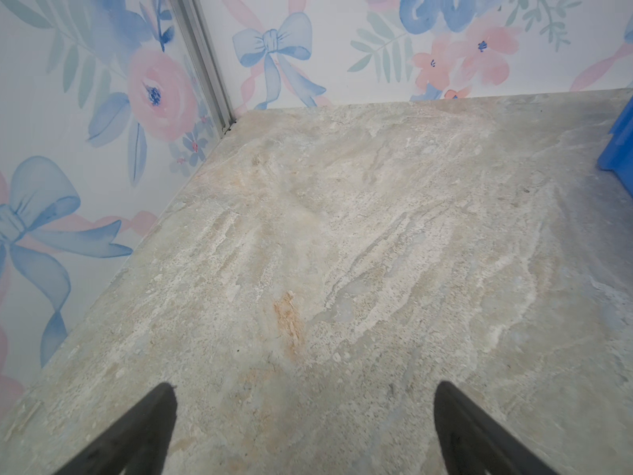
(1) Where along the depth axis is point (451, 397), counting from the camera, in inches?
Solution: 3.3 in.
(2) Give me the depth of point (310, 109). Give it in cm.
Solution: 48.6 cm.
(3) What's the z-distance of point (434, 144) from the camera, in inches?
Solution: 14.1 in.
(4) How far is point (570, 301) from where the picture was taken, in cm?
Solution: 20.1 cm.
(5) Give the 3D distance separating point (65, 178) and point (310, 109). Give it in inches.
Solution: 14.5 in.
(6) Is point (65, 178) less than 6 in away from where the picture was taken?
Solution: No.
